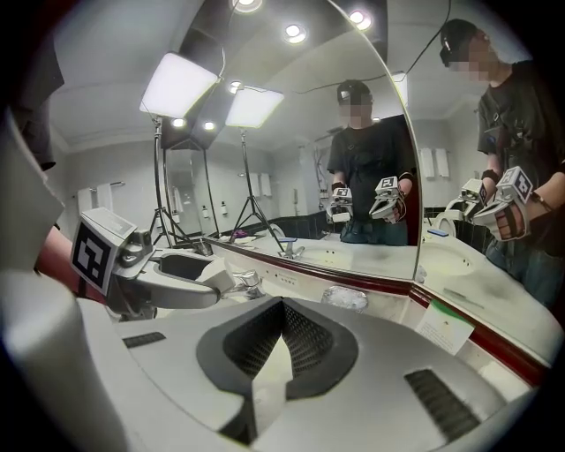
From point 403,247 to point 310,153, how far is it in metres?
2.040

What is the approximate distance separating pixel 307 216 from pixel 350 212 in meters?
1.536

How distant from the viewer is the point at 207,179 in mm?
1451

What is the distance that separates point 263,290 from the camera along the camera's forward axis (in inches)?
18.45

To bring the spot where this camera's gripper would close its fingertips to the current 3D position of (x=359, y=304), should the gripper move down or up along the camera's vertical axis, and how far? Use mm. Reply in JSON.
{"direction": "down", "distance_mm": 117}

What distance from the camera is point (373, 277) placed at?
0.859ft

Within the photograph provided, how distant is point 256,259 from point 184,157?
158.6cm

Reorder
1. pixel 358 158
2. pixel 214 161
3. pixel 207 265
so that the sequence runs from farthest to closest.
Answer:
pixel 214 161
pixel 358 158
pixel 207 265

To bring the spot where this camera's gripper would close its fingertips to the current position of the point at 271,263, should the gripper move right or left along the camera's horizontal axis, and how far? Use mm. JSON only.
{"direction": "left", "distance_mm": 47}

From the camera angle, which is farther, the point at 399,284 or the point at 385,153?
the point at 385,153

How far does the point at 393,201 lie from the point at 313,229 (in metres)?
1.843

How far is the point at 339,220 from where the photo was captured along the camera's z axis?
0.547 metres

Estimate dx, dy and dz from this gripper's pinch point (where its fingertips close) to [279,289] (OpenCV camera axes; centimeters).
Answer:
(-1.7, 18.6, 38.6)

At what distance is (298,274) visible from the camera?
1.365ft

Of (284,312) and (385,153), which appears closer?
(284,312)

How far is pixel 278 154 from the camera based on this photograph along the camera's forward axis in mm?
2083

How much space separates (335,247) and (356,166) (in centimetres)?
54.0

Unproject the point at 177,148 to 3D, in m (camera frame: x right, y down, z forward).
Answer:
(-1.137, -0.841, 1.045)

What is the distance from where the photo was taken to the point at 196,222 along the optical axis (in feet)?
4.858

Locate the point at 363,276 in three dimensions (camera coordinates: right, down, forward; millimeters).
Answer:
(185, 116, 279)

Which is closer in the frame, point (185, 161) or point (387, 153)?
point (387, 153)

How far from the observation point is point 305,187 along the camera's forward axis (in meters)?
2.048

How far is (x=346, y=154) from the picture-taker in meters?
0.713

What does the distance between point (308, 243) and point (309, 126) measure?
1.809 metres

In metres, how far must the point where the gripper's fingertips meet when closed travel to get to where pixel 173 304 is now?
0.119

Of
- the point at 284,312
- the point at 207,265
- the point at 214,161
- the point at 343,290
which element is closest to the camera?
the point at 284,312

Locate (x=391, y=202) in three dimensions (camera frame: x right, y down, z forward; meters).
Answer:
(0.398, -0.096, 0.416)
